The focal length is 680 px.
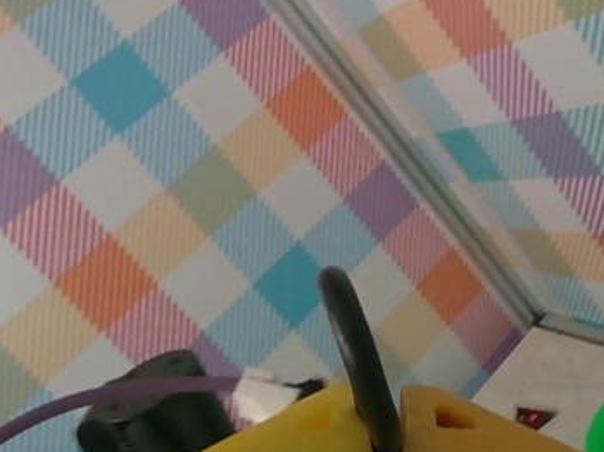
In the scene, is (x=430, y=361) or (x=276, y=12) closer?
(x=276, y=12)

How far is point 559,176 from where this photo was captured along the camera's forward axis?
0.745 meters

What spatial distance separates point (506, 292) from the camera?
1046 mm

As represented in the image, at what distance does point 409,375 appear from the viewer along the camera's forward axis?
3.341ft

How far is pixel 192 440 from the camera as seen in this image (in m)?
0.364

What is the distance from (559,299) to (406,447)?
98.2 centimetres

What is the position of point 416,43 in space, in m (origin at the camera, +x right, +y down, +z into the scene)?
(0.135, -0.214, 0.776)

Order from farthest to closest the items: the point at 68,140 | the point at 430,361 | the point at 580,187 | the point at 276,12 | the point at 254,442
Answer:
1. the point at 430,361
2. the point at 276,12
3. the point at 68,140
4. the point at 580,187
5. the point at 254,442

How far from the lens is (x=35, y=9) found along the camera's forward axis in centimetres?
84.5

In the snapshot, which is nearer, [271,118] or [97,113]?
[97,113]

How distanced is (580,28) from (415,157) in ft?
1.442

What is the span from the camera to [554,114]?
26.26 inches

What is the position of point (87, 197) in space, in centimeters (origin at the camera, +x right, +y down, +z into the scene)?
(-26.4, -3.7, 87.5)

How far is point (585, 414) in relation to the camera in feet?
2.627

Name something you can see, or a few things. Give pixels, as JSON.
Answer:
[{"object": "black wire", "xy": [351, 344]}]

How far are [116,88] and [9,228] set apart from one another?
0.692ft

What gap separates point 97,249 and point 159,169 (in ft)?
0.408

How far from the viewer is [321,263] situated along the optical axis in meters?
0.968
